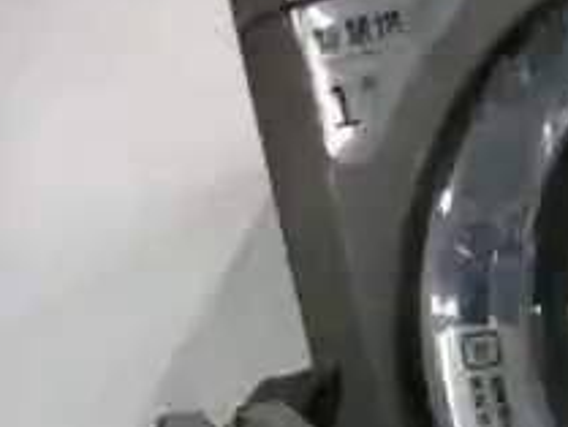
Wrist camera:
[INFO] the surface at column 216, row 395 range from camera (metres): 1.40
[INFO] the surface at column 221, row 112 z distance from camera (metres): 1.50
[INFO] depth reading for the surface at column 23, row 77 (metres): 1.54
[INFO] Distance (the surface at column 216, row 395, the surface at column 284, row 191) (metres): 0.80
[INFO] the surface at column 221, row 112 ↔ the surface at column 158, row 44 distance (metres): 0.16
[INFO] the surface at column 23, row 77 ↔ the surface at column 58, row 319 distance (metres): 0.39
